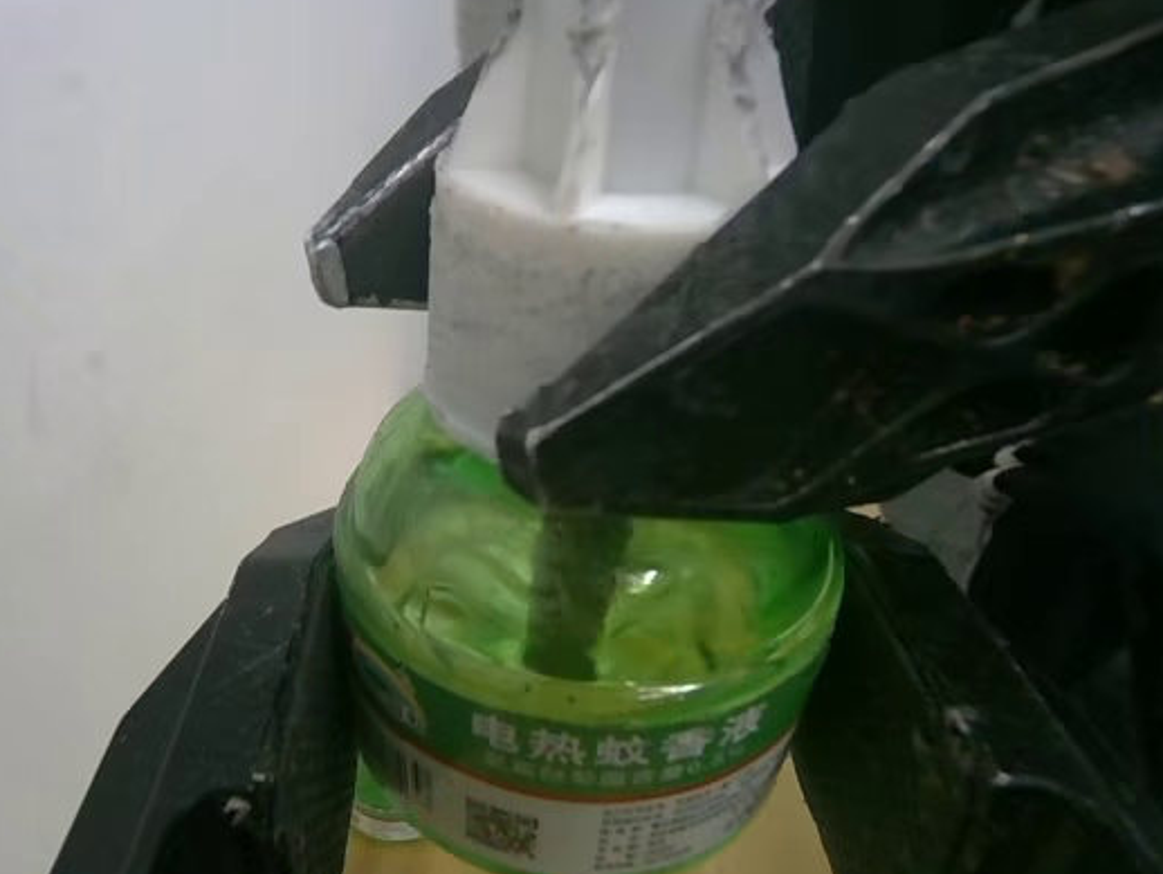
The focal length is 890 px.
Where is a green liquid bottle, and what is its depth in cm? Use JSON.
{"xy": [611, 778], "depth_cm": 6.4}
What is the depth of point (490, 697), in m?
0.063
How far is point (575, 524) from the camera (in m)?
0.064
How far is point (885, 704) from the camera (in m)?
0.065
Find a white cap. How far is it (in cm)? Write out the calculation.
Pixel: (627, 120)
Edges: (438, 179), (754, 192)
Size in the image = √((754 − 438)² + (192 − 179)²) = 316 px
True size ≈ 2.1 cm
Distance from the camera = focal length × true size ÷ size in the image = 890 × 2.1 ÷ 316 = 5.9 cm
